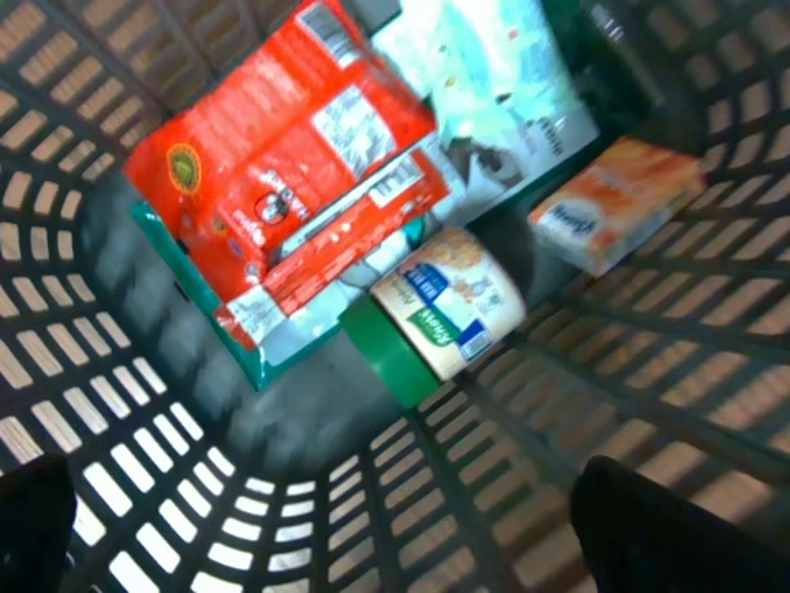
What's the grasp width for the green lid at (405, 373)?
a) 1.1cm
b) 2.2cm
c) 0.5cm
b

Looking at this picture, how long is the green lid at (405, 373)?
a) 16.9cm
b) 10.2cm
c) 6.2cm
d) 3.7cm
c

